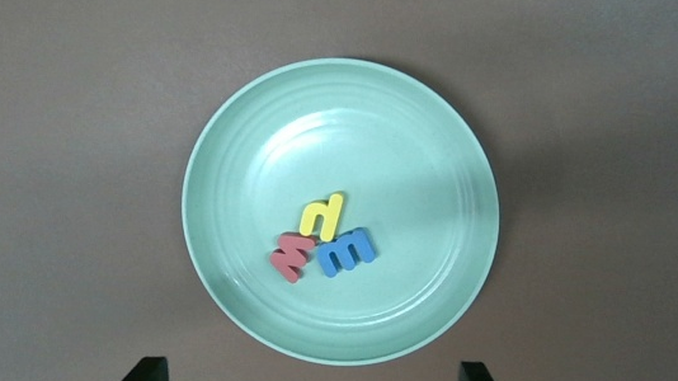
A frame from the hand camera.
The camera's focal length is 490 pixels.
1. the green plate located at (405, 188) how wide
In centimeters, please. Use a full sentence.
The real width of the green plate located at (405, 188) is roughly 19.8 centimeters.
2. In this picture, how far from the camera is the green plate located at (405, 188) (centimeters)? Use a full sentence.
The camera is separated from the green plate located at (405, 188) by 31.9 centimeters.
